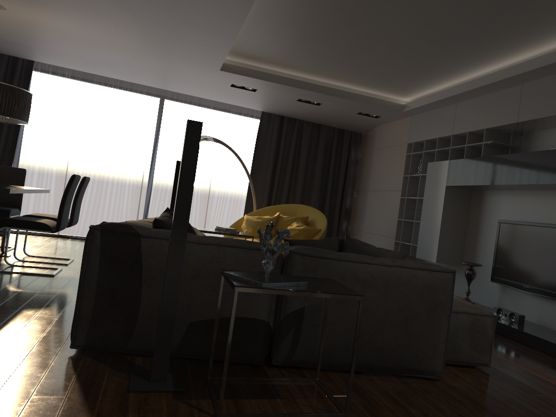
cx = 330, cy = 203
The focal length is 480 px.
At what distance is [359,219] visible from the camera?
844 centimetres

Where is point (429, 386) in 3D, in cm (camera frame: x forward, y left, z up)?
(277, -57, -106)

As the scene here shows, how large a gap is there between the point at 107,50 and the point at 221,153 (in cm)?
293

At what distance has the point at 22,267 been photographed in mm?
4619

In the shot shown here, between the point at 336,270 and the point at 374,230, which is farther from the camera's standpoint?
the point at 374,230

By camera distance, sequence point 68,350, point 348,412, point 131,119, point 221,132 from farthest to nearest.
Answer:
point 221,132 → point 131,119 → point 68,350 → point 348,412

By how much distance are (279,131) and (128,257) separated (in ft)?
20.1

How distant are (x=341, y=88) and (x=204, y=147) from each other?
2883 mm

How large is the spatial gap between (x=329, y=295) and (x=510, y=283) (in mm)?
3428

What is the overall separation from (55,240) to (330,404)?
20.2 ft

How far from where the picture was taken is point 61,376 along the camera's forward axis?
2.22m

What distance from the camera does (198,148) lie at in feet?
7.50

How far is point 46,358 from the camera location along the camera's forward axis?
2407mm

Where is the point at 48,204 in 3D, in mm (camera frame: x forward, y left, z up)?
(7239, 4273, -18)

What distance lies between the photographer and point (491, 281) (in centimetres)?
527

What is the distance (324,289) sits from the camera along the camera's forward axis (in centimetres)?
222

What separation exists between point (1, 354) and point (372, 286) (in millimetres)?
1945

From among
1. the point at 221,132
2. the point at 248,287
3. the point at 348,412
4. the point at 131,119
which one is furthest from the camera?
the point at 221,132

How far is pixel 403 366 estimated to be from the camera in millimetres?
2826

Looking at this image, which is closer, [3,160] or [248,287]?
[248,287]

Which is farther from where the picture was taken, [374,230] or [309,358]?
[374,230]

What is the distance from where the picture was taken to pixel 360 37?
15.5 ft

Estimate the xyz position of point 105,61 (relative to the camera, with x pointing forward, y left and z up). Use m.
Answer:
(6.25, 2.94, 1.86)
